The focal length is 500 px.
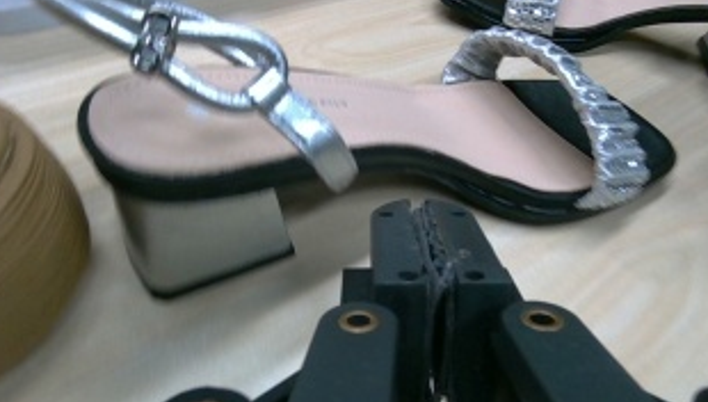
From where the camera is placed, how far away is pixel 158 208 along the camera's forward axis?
13.9 cm

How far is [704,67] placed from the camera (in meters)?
0.317

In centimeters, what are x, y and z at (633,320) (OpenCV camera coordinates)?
(10.1, 4.3, 17.3)

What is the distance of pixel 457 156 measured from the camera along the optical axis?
0.189 m

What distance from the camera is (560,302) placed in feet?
0.574

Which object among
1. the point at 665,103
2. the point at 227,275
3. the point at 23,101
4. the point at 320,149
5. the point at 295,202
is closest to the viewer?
the point at 320,149

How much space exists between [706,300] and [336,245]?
14.5cm

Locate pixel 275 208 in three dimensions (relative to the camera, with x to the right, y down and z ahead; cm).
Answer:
(-2.5, 0.3, 16.1)

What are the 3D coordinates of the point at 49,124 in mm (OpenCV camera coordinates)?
(-123, -31, 206)

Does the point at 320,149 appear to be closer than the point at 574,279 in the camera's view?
Yes

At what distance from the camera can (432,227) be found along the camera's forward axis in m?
0.093

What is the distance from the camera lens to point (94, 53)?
244 millimetres

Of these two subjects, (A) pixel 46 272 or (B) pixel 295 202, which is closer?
(A) pixel 46 272

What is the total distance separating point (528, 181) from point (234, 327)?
0.125 meters

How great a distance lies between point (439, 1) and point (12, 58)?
248mm

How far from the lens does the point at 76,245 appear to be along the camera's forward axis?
5.94 inches

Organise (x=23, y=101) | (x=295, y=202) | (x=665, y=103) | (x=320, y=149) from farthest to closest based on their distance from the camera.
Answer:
(x=665, y=103)
(x=23, y=101)
(x=295, y=202)
(x=320, y=149)

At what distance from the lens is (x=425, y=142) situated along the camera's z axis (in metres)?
0.183

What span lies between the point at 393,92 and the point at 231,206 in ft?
0.299

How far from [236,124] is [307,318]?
0.065 m

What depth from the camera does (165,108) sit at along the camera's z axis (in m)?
0.156

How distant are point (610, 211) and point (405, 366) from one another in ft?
0.561

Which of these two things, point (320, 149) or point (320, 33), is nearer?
point (320, 149)
